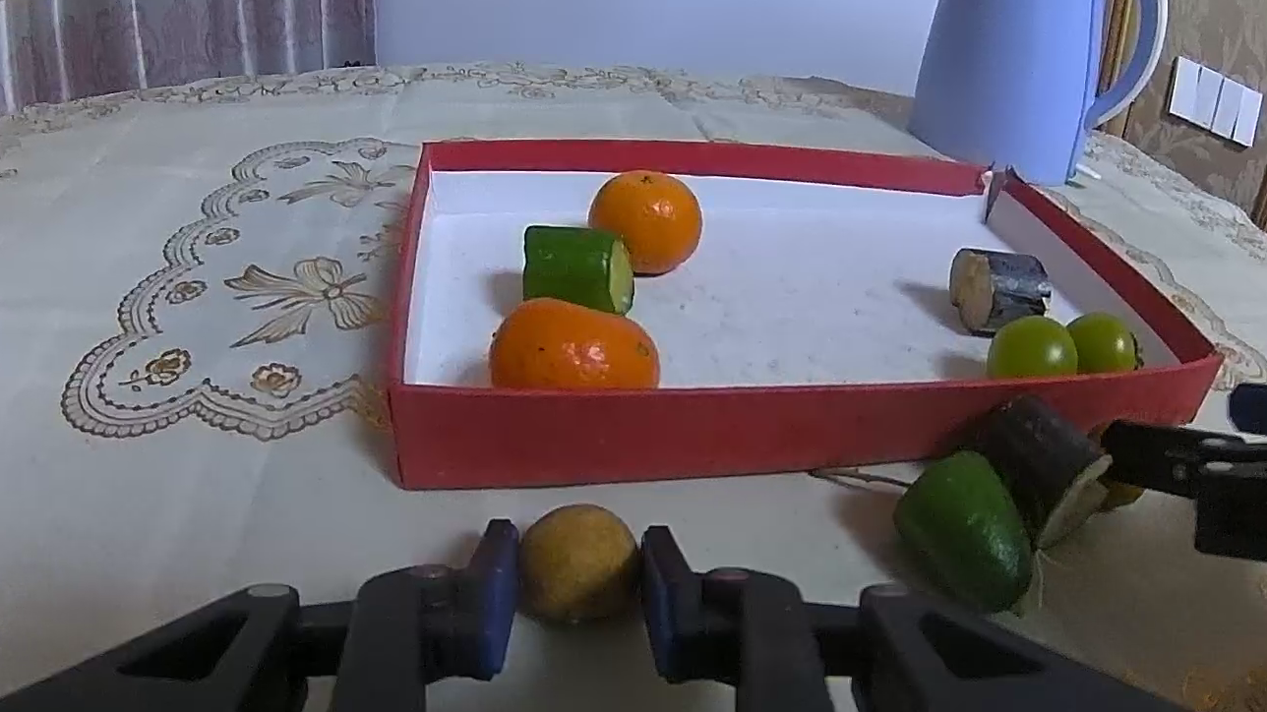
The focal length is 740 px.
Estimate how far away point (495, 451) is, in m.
0.18
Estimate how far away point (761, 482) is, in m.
0.20
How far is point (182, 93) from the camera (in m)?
0.54
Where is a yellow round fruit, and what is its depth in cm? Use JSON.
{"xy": [579, 554], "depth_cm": 14.2}
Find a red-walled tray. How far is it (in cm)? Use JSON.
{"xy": [809, 336], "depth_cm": 26.3}
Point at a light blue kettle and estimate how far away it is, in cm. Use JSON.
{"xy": [1010, 65], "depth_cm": 45.8}
